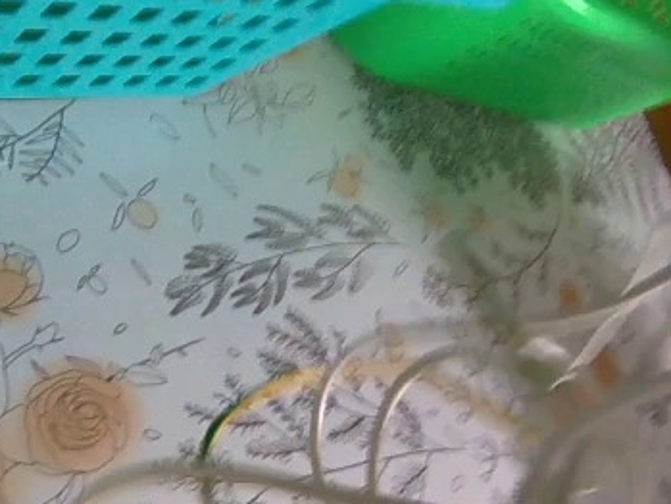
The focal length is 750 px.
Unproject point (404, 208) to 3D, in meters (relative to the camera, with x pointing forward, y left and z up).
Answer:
(0.302, -0.027, 0.017)

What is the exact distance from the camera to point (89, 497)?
17.7 centimetres

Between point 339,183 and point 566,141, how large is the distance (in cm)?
18.9

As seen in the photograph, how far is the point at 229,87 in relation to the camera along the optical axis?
0.265 meters

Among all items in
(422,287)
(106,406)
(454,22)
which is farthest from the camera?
(422,287)

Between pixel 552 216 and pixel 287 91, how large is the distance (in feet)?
0.531

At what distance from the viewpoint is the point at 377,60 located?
0.307 metres

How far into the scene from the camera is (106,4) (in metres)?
0.157

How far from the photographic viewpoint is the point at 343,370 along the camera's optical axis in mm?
247

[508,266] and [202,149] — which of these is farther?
[508,266]

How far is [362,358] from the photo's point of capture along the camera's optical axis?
25.4cm

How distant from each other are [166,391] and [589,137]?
1.060ft

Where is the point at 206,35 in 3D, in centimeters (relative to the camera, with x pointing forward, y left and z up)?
(19.1, 3.2, 5.3)

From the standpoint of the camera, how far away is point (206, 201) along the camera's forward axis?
0.239 meters

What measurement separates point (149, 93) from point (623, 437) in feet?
0.846

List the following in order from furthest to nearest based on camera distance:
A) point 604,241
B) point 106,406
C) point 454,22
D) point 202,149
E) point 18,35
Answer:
1. point 604,241
2. point 454,22
3. point 202,149
4. point 106,406
5. point 18,35

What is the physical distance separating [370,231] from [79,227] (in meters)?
0.114

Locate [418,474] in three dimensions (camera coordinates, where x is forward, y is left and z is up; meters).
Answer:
(0.250, -0.028, -0.076)

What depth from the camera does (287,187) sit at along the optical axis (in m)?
0.265

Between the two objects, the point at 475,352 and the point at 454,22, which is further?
the point at 475,352

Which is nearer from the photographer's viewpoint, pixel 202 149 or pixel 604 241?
pixel 202 149

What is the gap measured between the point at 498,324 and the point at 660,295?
0.159 meters

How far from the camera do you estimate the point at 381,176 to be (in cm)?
30.1
